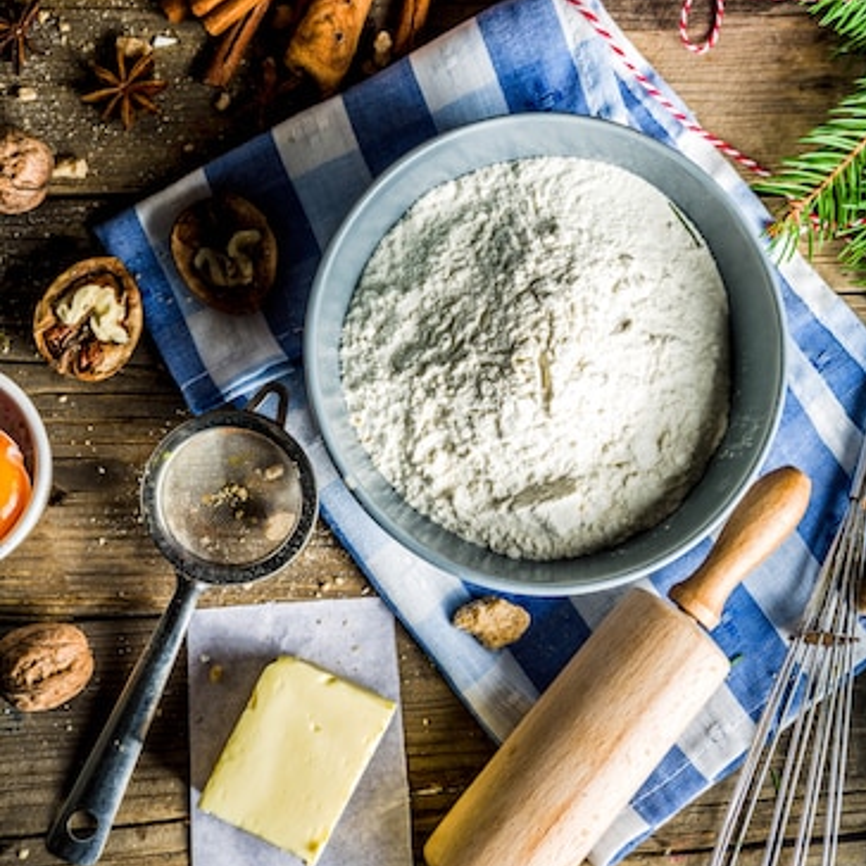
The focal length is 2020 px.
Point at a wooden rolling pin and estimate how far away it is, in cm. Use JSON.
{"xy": [579, 757], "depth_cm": 73.5}
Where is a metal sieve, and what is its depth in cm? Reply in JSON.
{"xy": [210, 541], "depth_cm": 79.9}
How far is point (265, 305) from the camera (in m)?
0.812
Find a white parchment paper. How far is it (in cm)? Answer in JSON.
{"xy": [227, 698], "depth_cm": 81.9}
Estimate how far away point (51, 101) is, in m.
0.826
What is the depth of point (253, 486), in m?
0.799
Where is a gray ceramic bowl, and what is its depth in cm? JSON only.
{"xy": [743, 322], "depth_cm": 76.3}
